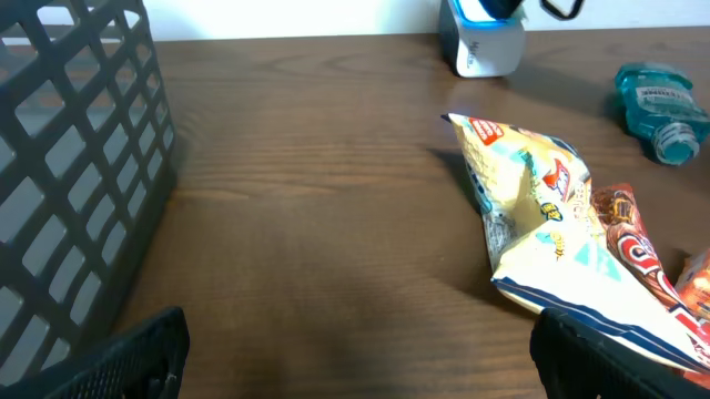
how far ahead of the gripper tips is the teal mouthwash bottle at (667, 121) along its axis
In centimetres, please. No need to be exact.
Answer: 28 cm
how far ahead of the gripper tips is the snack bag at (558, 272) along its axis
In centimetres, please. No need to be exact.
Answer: 8 cm
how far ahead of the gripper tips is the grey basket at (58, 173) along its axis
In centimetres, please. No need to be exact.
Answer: 8 cm
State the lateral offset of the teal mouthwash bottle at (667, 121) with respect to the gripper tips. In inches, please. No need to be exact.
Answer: Right: 12 in
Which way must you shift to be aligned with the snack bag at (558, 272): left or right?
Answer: Right
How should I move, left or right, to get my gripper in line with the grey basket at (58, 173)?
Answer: Left
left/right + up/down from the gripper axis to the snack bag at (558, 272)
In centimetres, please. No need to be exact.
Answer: Right: 10 cm / down: 4 cm
